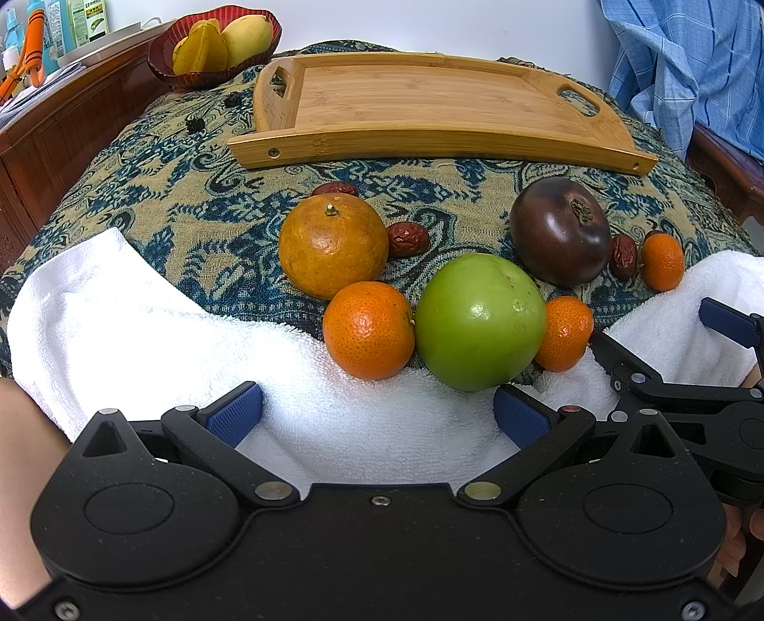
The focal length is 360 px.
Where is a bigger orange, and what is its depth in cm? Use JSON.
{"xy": [333, 238], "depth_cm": 15.4}
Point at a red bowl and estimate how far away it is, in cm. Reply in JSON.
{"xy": [160, 52], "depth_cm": 38.6}
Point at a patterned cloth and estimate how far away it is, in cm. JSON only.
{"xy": [205, 220], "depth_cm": 21.0}
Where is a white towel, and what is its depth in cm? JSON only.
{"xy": [101, 333], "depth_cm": 15.0}
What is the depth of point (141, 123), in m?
0.349
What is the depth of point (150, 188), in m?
0.237
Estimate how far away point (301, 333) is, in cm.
16.3
